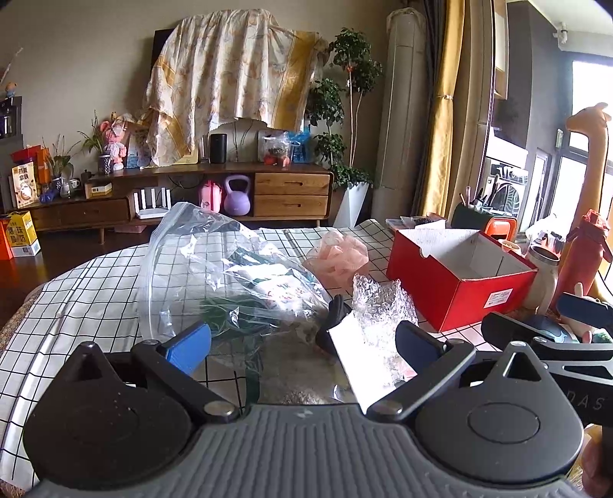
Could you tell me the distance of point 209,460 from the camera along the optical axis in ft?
0.134

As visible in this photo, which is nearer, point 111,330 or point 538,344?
point 538,344

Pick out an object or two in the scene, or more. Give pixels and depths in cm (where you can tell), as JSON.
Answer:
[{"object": "checked tablecloth", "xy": [77, 291], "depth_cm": 43.0}, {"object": "pink mesh puff", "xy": [337, 257]}, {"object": "wooden sideboard", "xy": [192, 192]}, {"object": "open red box", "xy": [456, 276]}, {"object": "clear plastic bag", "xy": [215, 268]}, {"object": "red bottle", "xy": [582, 257]}]

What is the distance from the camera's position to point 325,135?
6.108ft

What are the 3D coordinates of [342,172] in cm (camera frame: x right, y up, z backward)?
(25.6, 53.4, -182.1)

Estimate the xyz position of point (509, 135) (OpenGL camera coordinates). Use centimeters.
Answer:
(179.1, 103.1, -185.7)

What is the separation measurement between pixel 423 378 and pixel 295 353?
0.262 metres

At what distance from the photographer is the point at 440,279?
0.432 meters

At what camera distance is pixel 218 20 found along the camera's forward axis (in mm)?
1355

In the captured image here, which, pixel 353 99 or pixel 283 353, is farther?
pixel 353 99

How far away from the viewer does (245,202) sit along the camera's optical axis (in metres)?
1.749

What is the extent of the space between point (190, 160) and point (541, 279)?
6.369ft

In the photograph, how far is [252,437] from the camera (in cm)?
4.8

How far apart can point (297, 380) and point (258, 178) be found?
154.6 centimetres

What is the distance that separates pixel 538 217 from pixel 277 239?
9.431 ft

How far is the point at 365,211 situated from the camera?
215.4 centimetres

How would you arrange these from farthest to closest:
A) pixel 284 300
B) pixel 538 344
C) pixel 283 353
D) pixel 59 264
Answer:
pixel 59 264
pixel 284 300
pixel 283 353
pixel 538 344

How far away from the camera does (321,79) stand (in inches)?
66.21
